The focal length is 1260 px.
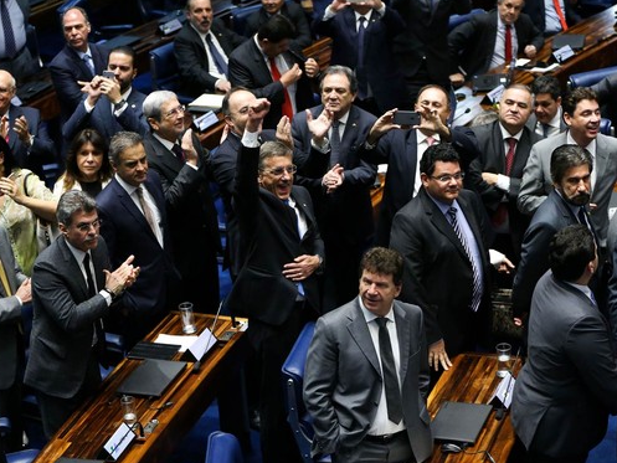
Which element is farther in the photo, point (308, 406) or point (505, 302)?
point (505, 302)

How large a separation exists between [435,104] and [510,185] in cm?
62

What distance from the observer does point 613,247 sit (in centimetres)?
571

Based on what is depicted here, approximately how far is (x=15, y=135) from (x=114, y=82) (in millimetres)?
714

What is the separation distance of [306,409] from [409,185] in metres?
1.58

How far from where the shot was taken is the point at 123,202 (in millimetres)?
6075

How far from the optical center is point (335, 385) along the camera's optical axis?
493 cm

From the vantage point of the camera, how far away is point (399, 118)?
21.4 ft

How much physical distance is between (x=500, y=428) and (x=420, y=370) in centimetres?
43

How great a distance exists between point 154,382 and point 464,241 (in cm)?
155

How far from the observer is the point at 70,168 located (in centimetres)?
642

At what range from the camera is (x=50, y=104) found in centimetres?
871

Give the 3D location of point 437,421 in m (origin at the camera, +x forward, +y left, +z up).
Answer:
(5.16, -0.53, -0.78)

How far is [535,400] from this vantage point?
193 inches

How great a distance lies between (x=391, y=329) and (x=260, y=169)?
1242 mm

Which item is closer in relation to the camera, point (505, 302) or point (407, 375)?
point (407, 375)

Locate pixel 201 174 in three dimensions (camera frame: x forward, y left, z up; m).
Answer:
(6.40, 0.54, 0.29)

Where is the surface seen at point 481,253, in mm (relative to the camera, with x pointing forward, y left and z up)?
(5871, -802, -104)

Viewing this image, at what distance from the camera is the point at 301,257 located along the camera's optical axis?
19.3 feet

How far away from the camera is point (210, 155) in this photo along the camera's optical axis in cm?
663
